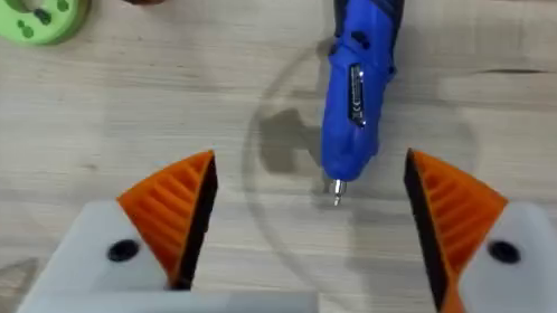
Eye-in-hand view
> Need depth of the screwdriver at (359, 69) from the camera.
31 cm
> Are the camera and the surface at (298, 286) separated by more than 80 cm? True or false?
False
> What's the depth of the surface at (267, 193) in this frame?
38 cm
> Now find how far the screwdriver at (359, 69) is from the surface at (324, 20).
7 cm
